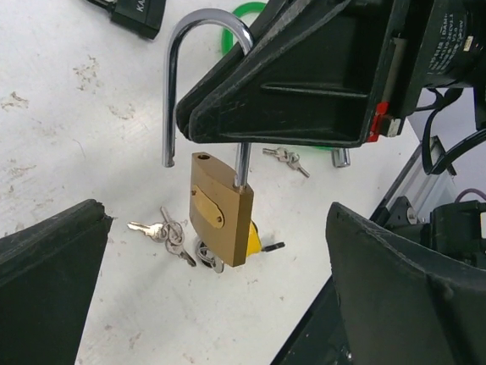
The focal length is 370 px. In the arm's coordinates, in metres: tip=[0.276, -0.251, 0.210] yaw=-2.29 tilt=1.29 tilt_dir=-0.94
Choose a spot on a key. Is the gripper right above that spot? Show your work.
Key: at (154, 231)
Going straight down, the gripper lands at: (78, 249)
Error right in the picture ~ 0.066 m
Error up in the picture ~ 0.020 m
Picture right, in the arm's axes = (cos(yaw), sin(yaw)) = (cos(-2.29), sin(-2.29)) = (-0.659, -0.752)
Picture up, in the arm's axes = (-sin(yaw), cos(yaw)) = (0.752, -0.659)
Move = error right * picture right + error up * picture up = 0.066 * (-0.659, -0.752) + 0.020 * (0.752, -0.659) = (-0.028, -0.063) m
New position = tip + move = (0.276, -0.251) + (-0.028, -0.063) = (0.248, -0.314) m
Distance to move = sqrt((-0.028)**2 + (-0.063)**2) = 0.069 m
Lined up (within 0.02 m)? 0.069 >= 0.02, so no
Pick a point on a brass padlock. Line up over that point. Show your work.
Brass padlock: at (221, 191)
Going straight down, the gripper lands at: (78, 249)
Error right in the picture ~ 0.027 m
Error up in the picture ~ 0.018 m
Picture right, in the arm's axes = (cos(yaw), sin(yaw)) = (cos(-2.29), sin(-2.29)) = (-0.659, -0.752)
Picture up, in the arm's axes = (-sin(yaw), cos(yaw)) = (0.752, -0.659)
Move = error right * picture right + error up * picture up = 0.027 * (-0.659, -0.752) + 0.018 * (0.752, -0.659) = (-0.004, -0.032) m
New position = tip + move = (0.276, -0.251) + (-0.004, -0.032) = (0.272, -0.283) m
Distance to move = sqrt((-0.004)**2 + (-0.032)**2) = 0.032 m
Lined up to begin with (within 0.02 m)? 0.032 >= 0.02, so no
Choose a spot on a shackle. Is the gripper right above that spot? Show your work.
Shackle: at (204, 17)
Going straight down, the gripper lands at: (78, 249)
Error right in the picture ~ -0.013 m (measured in the arm's xy plane; from this camera angle, the point appears right of the landing spot)
Error up in the picture ~ 0.083 m
Picture right, in the arm's axes = (cos(yaw), sin(yaw)) = (cos(-2.29), sin(-2.29)) = (-0.659, -0.752)
Picture up, in the arm's axes = (-sin(yaw), cos(yaw)) = (0.752, -0.659)
Move = error right * picture right + error up * picture up = -0.013 * (-0.659, -0.752) + 0.083 * (0.752, -0.659) = (0.071, -0.045) m
New position = tip + move = (0.276, -0.251) + (0.071, -0.045) = (0.347, -0.296) m
Distance to move = sqrt(0.071**2 + (-0.045)**2) = 0.084 m
Lined up (within 0.02 m)? 0.084 >= 0.02, so no
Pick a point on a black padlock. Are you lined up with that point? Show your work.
Black padlock: at (136, 9)
Going straight down, the gripper lands at: (78, 249)
Error right in the picture ~ 0.016 m
Error up in the picture ~ 0.231 m
Picture right, in the arm's axes = (cos(yaw), sin(yaw)) = (cos(-2.29), sin(-2.29)) = (-0.659, -0.752)
Picture up, in the arm's axes = (-sin(yaw), cos(yaw)) = (0.752, -0.659)
Move = error right * picture right + error up * picture up = 0.016 * (-0.659, -0.752) + 0.231 * (0.752, -0.659) = (0.163, -0.164) m
New position = tip + move = (0.276, -0.251) + (0.163, -0.164) = (0.439, -0.415) m
Distance to move = sqrt(0.163**2 + (-0.164)**2) = 0.231 m
Lined up (within 0.02 m)? 0.231 >= 0.02, so no
